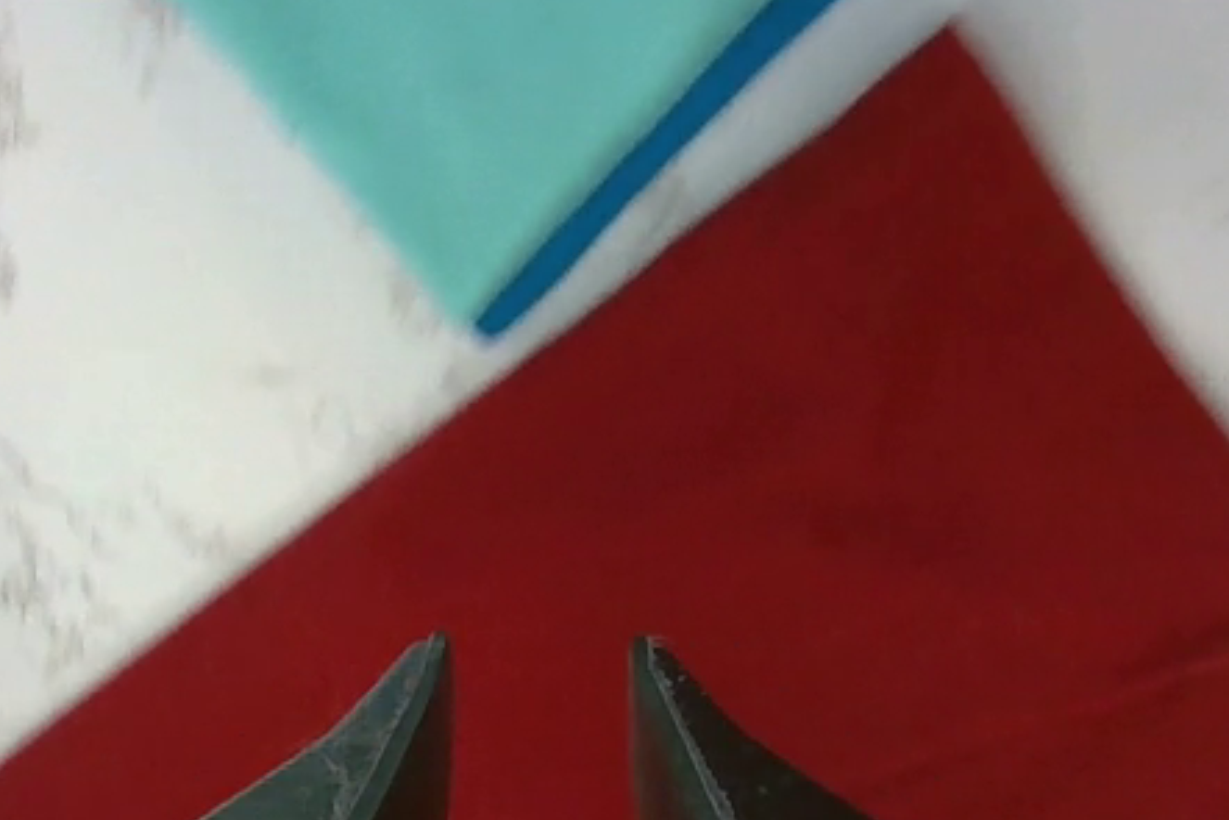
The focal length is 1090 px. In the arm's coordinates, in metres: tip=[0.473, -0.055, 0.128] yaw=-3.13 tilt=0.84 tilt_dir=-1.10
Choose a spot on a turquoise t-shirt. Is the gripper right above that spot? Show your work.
Turquoise t-shirt: pixel (474, 26)
Going straight down, the gripper lands at: (750, 549)
Error right in the image ≈ -0.052 m
Error up in the image ≈ 0.111 m
Image right, in the arm's axes = (cos(yaw), sin(yaw)) = (cos(-3.13), sin(-3.13)) = (-1.000, -0.012)
Image up, in the arm's axes = (-sin(yaw), cos(yaw)) = (0.012, -1.000)
Move = error right × image right + error up × image up = -0.052 × (-1.000, -0.012) + 0.111 × (0.012, -1.000) = (0.053, -0.110) m
New position = tip + move = (0.473, -0.055) + (0.053, -0.110) = (0.526, -0.165) m
Length of the move = √(0.053² + (-0.110)²) = 0.122 m
Lined up (within 0.02 m)? 0.122 ≥ 0.02, so no
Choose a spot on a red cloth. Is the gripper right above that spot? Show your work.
Red cloth: pixel (874, 451)
Going straight down, the gripper lands at: (750, 549)
Error right in the image ≈ 0.026 m
Error up in the image ≈ 0.023 m
Image right, in the arm's axes = (cos(yaw), sin(yaw)) = (cos(-3.13), sin(-3.13)) = (-1.000, -0.012)
Image up, in the arm's axes = (-sin(yaw), cos(yaw)) = (0.012, -1.000)
Move = error right × image right + error up × image up = 0.026 × (-1.000, -0.012) + 0.023 × (0.012, -1.000) = (-0.026, -0.023) m
New position = tip + move = (0.473, -0.055) + (-0.026, -0.023) = (0.447, -0.078) m
Length of the move = √((-0.026)² + (-0.023)²) = 0.035 m
Lined up (within 0.02 m)? 0.035 ≥ 0.02, so no
